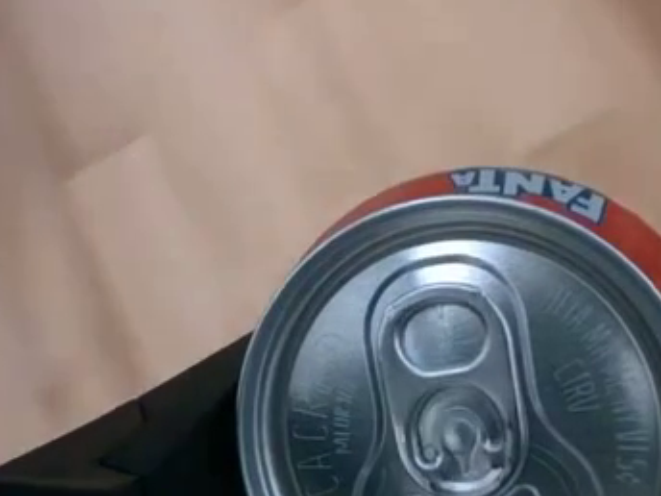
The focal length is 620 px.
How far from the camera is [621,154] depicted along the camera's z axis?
234 millimetres

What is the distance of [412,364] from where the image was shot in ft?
0.24

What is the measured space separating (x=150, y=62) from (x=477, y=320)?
0.832 ft

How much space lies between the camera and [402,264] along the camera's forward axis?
74 millimetres

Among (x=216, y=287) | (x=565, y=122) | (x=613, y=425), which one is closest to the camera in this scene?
(x=613, y=425)

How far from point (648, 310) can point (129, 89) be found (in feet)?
0.88

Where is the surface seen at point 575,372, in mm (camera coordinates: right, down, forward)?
(28, 14, 68)

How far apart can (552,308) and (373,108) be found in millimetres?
204

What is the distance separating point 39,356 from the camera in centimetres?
28.9

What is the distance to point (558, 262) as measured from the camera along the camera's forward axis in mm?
69

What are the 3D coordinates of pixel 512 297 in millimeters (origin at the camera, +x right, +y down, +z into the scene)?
(21, 6, 70)

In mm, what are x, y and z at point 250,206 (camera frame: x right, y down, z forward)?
(-32, -18, 271)

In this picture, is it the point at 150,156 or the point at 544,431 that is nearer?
the point at 544,431

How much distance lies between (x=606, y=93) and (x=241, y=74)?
0.15 metres

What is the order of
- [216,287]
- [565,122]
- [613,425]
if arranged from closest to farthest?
[613,425] < [565,122] < [216,287]

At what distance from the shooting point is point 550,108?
24.3 centimetres

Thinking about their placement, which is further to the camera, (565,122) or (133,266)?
(133,266)

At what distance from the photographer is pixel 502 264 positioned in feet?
0.23

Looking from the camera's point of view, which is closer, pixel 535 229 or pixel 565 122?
pixel 535 229

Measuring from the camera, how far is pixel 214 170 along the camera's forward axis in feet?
0.91

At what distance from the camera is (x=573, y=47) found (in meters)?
0.24

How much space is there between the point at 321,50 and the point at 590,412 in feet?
0.75

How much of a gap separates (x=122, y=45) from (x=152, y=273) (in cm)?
10.3
